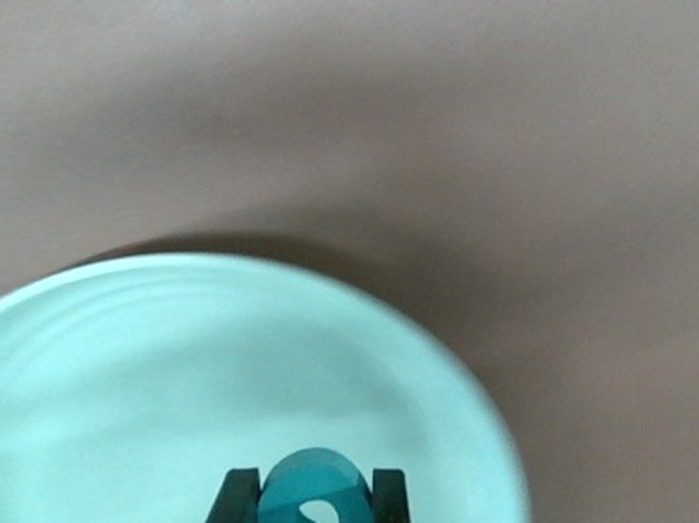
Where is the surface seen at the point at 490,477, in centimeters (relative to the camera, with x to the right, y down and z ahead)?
(4.3, 6.6, 21.3)

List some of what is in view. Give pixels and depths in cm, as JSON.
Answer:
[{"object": "green plate", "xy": [47, 400], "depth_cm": 21.5}]

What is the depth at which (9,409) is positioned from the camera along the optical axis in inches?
8.38

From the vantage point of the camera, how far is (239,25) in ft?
0.624

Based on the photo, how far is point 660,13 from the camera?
0.193 meters

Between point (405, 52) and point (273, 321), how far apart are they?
8.7 cm

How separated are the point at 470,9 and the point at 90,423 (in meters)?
0.170

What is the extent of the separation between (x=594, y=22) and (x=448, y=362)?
0.343 ft

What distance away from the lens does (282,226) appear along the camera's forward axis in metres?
0.208

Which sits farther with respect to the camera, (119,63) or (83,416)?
(83,416)

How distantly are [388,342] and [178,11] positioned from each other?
4.29 inches

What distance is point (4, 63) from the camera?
0.626ft

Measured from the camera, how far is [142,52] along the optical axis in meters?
0.191

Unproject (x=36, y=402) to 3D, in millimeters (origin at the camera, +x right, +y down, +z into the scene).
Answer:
(-96, 43, 214)

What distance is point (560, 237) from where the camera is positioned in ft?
0.699

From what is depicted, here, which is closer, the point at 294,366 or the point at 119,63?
the point at 119,63

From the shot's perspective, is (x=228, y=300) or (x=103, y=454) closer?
(x=228, y=300)

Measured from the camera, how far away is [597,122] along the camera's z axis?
0.664 ft
